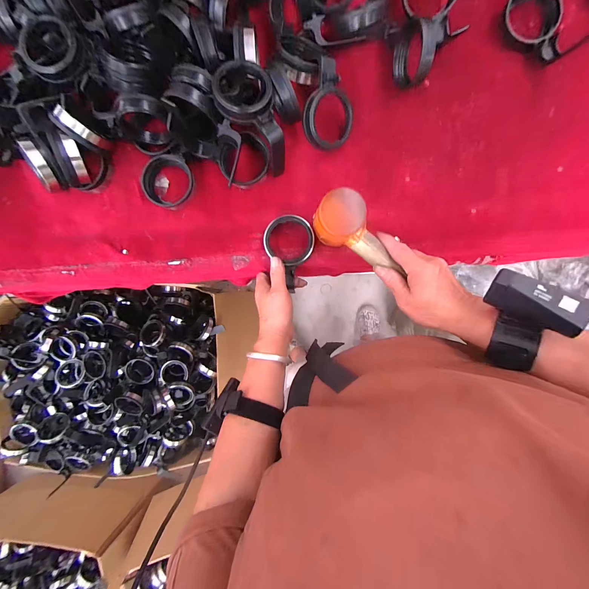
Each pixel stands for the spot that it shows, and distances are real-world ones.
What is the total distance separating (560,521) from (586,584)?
0.018 m

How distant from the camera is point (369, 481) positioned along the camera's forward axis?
0.155 meters

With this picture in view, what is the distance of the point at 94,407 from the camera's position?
71.8 cm

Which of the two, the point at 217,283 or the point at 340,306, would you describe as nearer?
the point at 217,283

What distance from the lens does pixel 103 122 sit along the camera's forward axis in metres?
0.353

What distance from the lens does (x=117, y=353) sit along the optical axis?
28.16 inches

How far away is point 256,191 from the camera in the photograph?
0.399m

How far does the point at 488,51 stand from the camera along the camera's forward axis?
1.218 ft

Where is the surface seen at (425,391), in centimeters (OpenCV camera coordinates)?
(9.4, 6.9, 19.3)

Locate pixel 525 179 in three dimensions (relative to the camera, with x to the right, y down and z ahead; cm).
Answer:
(32.8, -16.3, 38.1)

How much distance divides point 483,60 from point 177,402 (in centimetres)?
91.0

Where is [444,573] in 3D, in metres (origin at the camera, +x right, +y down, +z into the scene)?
(0.067, 0.125, 0.120)

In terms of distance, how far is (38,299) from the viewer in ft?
1.973

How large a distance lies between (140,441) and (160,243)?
2.028 ft

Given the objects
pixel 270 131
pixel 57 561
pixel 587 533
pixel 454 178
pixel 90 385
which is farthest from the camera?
pixel 57 561

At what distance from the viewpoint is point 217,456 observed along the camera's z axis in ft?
0.911

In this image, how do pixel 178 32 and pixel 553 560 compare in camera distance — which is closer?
pixel 553 560

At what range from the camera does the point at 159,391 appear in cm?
71.8

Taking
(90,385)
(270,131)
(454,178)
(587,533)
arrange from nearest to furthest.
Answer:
(587,533) < (270,131) < (454,178) < (90,385)

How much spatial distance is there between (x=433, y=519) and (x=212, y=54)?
49.4cm

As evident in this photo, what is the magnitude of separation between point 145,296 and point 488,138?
840 mm

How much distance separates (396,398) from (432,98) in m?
0.421

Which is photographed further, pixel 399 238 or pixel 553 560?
pixel 399 238
